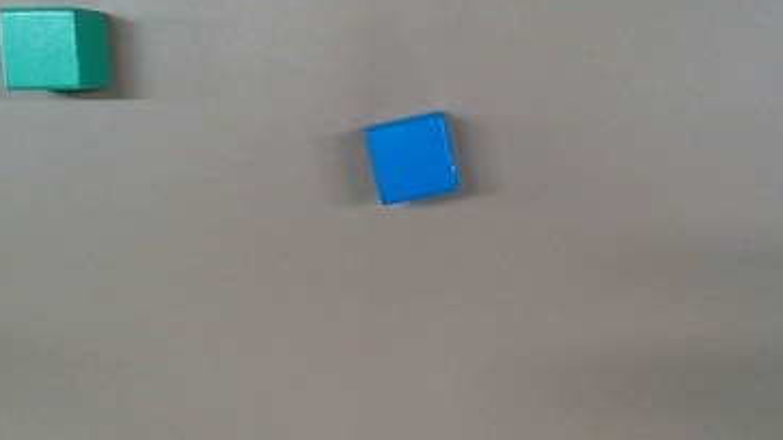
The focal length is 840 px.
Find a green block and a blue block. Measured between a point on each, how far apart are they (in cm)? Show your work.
Green block: pixel (52, 46), depth ≈ 50.5 cm
Blue block: pixel (413, 149), depth ≈ 51.6 cm
Offset in the image plane ≈ 22.8 cm
Depth offset = 51.6 - 50.5 = 1.1 cm
Total distance = √(offset in the image plane² + depth offset²) = √(22.8² + 1.1²) = 22.8 cm
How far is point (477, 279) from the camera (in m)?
0.581
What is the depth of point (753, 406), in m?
0.594
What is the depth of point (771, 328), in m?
0.582
